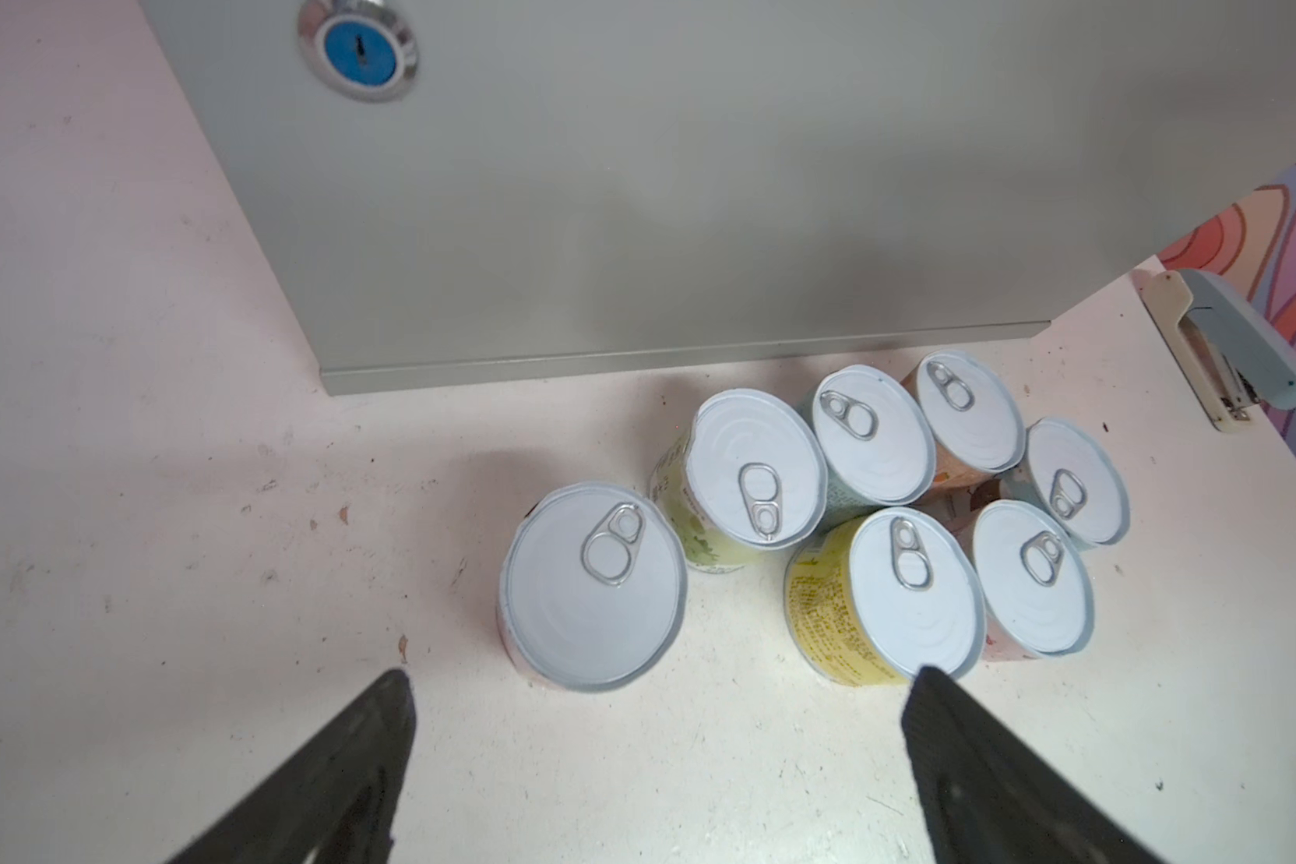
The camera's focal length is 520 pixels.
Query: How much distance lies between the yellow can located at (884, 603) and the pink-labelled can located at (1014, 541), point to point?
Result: approx. 9.5 centimetres
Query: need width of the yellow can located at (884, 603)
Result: approx. 9.5 centimetres
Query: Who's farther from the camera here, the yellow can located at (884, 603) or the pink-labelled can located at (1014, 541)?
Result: the pink-labelled can
